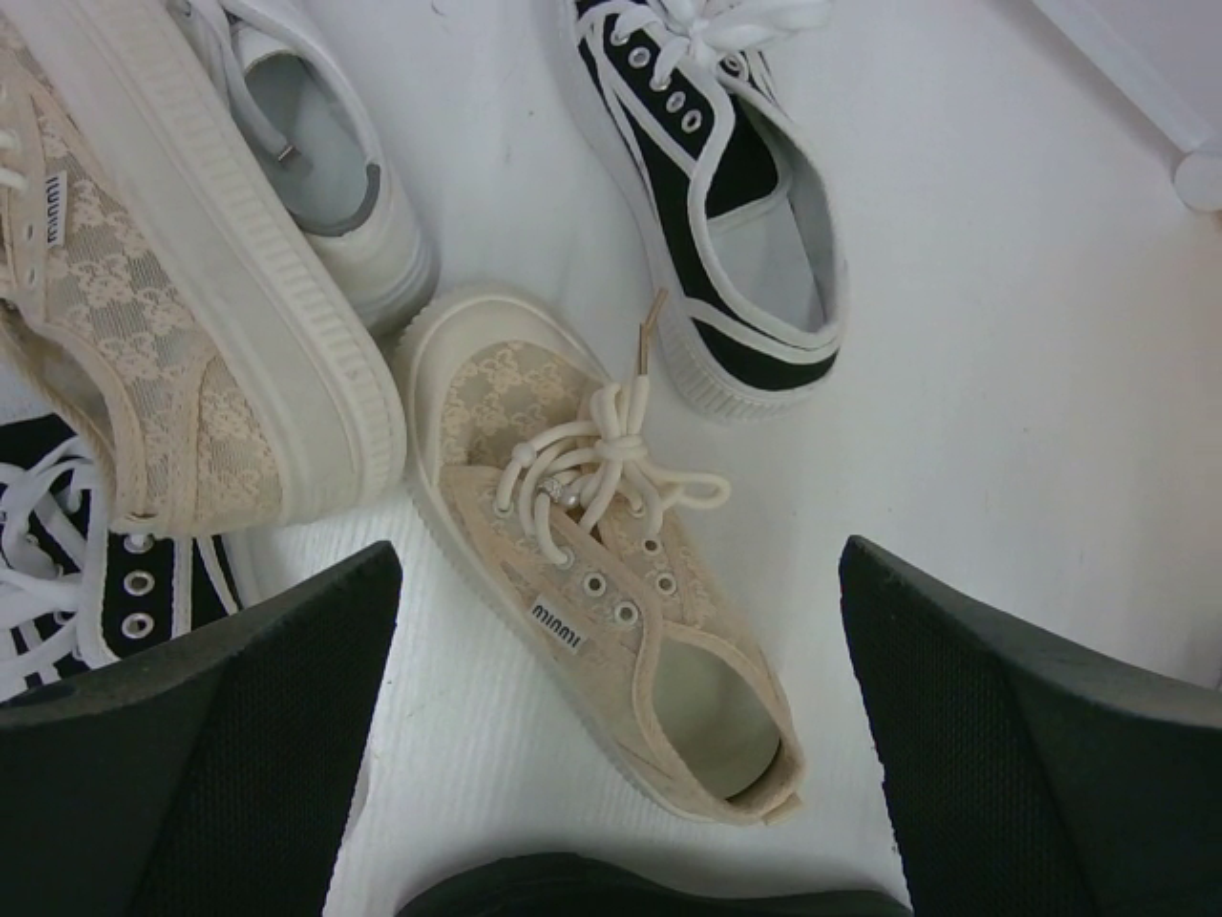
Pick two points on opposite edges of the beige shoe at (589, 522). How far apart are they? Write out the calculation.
True span ≈ 23.4 cm
Opposite edges: (428, 308), (799, 801)
Span in pixels = √((799 − 428)² + (801 − 308)²) = 617 px
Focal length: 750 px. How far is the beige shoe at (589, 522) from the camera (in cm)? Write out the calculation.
Depth = focal length × true span / span in pixels = 750 × 23.4 / 617 = 28.4 cm
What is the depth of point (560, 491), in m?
0.284
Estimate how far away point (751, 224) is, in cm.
34.7
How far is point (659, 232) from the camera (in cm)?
31.6
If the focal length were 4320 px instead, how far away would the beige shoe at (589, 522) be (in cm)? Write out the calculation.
Depth = focal length × true span / span in pixels = 4320 × 23.4 / 617 = 163.8 cm
